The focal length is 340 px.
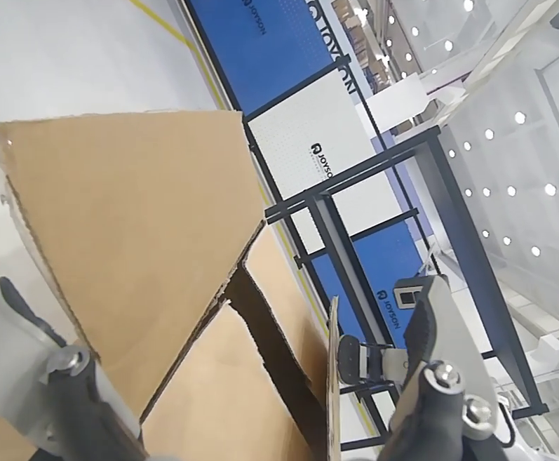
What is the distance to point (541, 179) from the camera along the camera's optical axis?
5.391 m

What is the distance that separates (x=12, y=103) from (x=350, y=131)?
2463mm

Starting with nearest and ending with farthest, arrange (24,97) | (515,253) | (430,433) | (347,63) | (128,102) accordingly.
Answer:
(430,433), (24,97), (128,102), (347,63), (515,253)

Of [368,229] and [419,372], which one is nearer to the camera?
[419,372]

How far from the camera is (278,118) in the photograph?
3.167 meters

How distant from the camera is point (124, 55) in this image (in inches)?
76.40

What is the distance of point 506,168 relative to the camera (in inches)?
235.07

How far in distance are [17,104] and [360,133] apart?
8.120ft

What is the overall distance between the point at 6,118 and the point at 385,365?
129.7 cm

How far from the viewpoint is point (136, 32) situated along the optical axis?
220.3cm

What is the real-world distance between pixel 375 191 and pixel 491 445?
3129 millimetres

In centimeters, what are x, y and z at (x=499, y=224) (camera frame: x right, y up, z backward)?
(410.2, 10.8, -638.2)

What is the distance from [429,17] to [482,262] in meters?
6.139

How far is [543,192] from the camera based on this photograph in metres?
5.411

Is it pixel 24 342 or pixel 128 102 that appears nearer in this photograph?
pixel 24 342

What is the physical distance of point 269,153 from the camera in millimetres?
3217

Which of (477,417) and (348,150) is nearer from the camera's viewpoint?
(477,417)

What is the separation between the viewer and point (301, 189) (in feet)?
10.333

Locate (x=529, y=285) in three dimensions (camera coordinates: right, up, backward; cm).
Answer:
(446.8, -97.7, -599.0)

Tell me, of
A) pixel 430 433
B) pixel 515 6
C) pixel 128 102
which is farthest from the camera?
pixel 515 6

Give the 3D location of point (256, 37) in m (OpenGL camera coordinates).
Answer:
(-0.209, 1.721, -3.143)

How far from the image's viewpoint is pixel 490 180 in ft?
20.679

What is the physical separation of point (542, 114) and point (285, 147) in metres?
4.290
